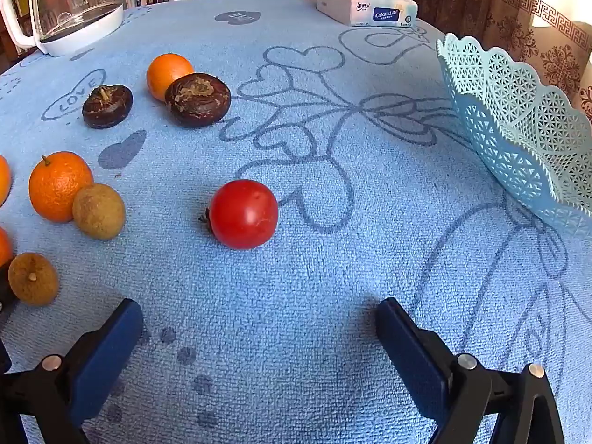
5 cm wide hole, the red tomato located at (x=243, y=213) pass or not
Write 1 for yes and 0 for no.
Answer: 1
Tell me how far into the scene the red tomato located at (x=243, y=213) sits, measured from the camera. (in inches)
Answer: It's roughly 4.3 in from the lens.
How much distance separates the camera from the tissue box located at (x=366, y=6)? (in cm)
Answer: It's 27.6 cm away.
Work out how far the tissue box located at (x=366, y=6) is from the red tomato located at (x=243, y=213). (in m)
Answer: Somewhere around 0.356 m.
